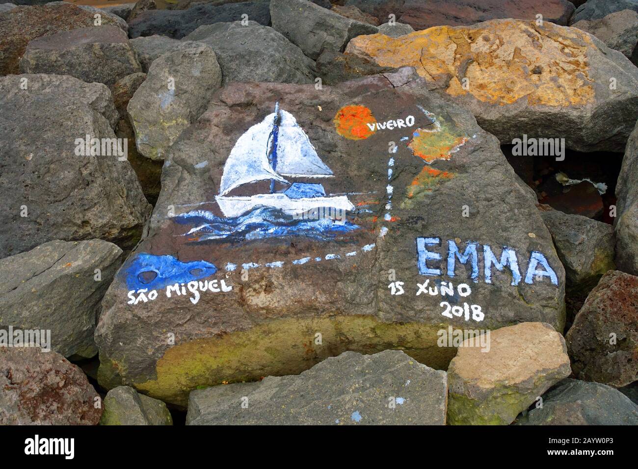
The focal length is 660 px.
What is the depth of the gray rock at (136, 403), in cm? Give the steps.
Edge pixels: (100, 419), (172, 419)
Physical span ≈ 33.4 cm
Span in pixels = 172 - 100 = 72 px
Depth = focal length · physical span / span in pixels = 660 · 33.4 / 72 = 306.2 cm
